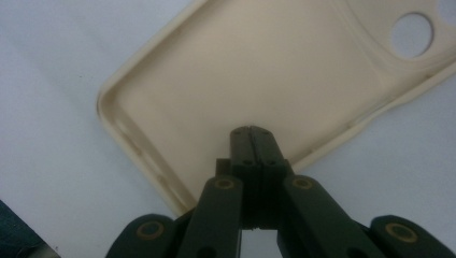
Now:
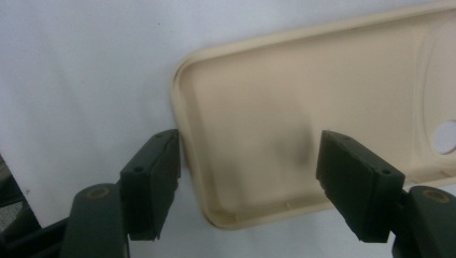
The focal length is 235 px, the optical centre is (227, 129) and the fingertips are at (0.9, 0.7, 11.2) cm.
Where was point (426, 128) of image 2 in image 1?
[376, 39]
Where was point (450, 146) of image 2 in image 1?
[424, 42]
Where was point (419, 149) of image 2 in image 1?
[384, 64]
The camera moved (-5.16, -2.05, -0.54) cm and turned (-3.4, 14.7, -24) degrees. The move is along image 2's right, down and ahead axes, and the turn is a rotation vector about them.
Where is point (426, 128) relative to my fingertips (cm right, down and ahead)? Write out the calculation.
Match in image 1: (376, 39)
Lens distortion: small
Corrected for the turn = (376, 39) rotated by (3.4, -14.7, 24) degrees = (327, 85)
Shift in x = 327 - 426 = -99 px
Pixels from centre = 327 - 227 = 100 px
Depth = (focal length · move right - pixels from centre · move ahead) / shift = (235 · (-5.16) - 100 · (-0.54)) / (-99) = (-1212.6 - (-54)) / (-99) = -1158.6 / (-99) = 11.7 cm
Right of the camera = (x - centre x) · depth / focal length = (426 - 227) · 11.7 / 235 = 9.9 cm
Down from the camera = (y - centre y) · depth / focal length = (128 - 129) · 11.7 / 235 = 0.0 cm
From the fingertips = (right, down, depth) - fingertips = (9.9, 0.0, 11.7) - (0.9, 0.7, 11.2) = (9.0, -0.7, 0.5) cm
Between the fingers? no
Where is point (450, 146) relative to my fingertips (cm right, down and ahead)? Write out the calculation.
Match in image 1: (424, 42)
Lens distortion: small
Corrected for the turn = (424, 42) rotated by (3.4, -14.7, 24) degrees = (358, 106)
Shift in x = 358 - 450 = -92 px
Pixels from centre = 358 - 227 = 131 px
Depth = (focal length · move right - pixels from centre · move ahead) / shift = (235 · (-5.16) - 131 · (-0.54)) / (-92) = (-1212.6 - (-70.74)) / (-92) = -1141.86 / (-92) = 12.4 cm
Right of the camera = (x - centre x) · depth / focal length = (450 - 227) · 12.4 / 235 = 11.8 cm
Down from the camera = (y - centre y) · depth / focal length = (146 - 129) · 12.4 / 235 = 0.9 cm
From the fingertips = (right, down, depth) - fingertips = (11.8, 0.9, 12.4) - (0.9, 0.7, 11.2) = (10.9, 0.2, 1.2) cm
Between the fingers? no
